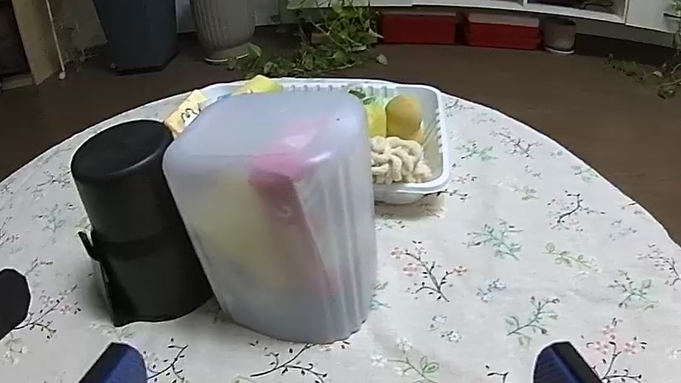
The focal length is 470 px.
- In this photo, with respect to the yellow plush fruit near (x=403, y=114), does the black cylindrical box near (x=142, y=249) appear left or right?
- left
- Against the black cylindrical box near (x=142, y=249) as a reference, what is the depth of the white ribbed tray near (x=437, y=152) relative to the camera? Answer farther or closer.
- farther
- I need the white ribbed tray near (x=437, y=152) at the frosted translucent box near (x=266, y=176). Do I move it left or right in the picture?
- left
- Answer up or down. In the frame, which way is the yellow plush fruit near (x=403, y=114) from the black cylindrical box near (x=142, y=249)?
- up
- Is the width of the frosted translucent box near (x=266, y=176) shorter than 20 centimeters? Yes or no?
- yes
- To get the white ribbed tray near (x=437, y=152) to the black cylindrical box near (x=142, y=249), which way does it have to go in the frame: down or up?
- down
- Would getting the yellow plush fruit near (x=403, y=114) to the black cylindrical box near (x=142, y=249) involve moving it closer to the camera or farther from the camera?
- closer
